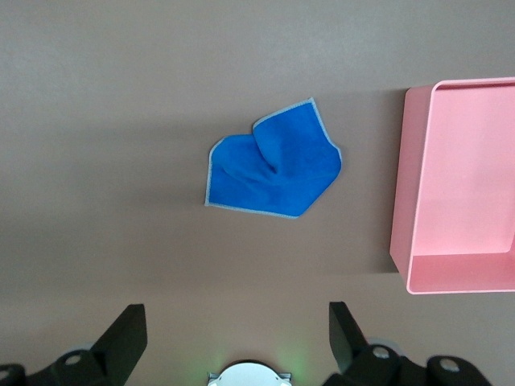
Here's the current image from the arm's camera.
Is the target, the soft royal-blue cloth located at (272, 170), left or right of where the fingers are? Answer: Right.
How far forward of the tool tip is the soft royal-blue cloth located at (272, 170), along the tool axis? Roughly is fine. Answer: ~345mm.
